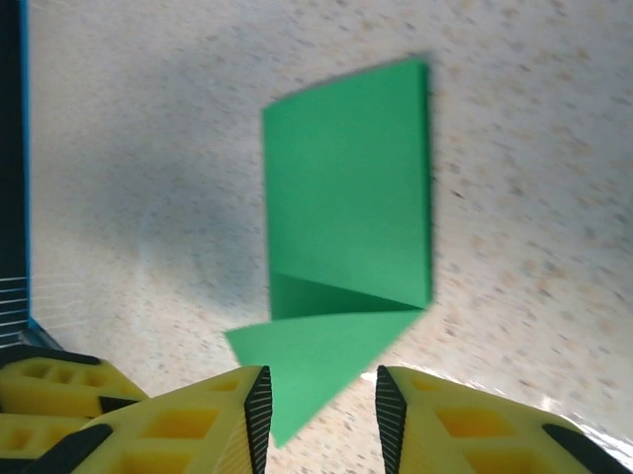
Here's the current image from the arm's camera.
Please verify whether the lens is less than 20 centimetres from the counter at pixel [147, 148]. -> No
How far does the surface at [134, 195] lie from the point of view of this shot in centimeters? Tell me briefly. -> Roughly 33.5 centimetres.
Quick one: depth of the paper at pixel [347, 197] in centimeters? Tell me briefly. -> About 18.1 centimetres.
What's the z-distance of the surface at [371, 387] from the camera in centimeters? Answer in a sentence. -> The camera is 18.0 centimetres from the surface at [371, 387].
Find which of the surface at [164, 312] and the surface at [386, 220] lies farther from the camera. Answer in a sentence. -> The surface at [164, 312] is the more distant one.
